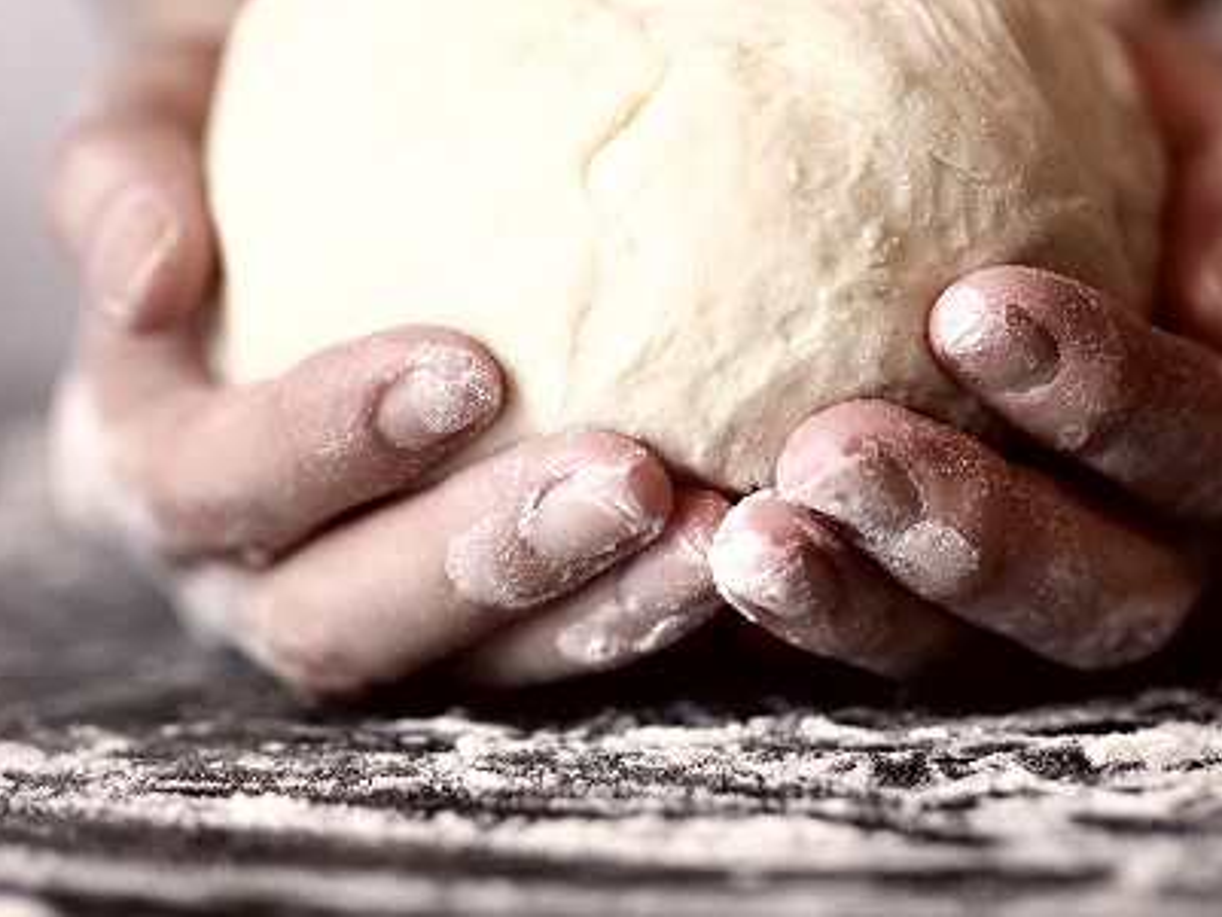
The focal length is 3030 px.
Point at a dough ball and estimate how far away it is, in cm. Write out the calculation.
Location: (665, 108)
Endpoints: (217, 117), (1132, 99)
Span in pixels = √((1132 − 217)² + (117 − 99)²) = 915 px
Real span ≈ 12.2 cm
Distance = focal length × real span / span in pixels = 3030 × 12.2 / 915 = 40.4 cm
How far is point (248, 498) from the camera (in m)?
0.410
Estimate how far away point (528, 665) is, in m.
0.405
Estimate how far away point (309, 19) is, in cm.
42.5
